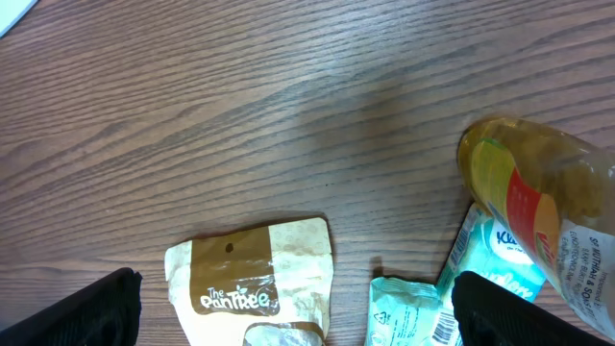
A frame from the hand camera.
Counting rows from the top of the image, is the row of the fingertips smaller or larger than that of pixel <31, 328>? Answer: Smaller
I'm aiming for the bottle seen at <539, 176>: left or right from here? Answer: Right
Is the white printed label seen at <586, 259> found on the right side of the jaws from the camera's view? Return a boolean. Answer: True
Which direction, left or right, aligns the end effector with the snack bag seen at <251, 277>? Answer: Left
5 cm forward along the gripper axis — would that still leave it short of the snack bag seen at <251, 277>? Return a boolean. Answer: True
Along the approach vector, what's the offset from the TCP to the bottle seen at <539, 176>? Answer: 34 mm
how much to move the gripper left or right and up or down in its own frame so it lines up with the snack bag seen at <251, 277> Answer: Left: 40 mm / down: 96 mm
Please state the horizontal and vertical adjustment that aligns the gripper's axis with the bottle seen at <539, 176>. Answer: Right: 89 mm / up: 21 mm
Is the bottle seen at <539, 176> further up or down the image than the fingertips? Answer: Up
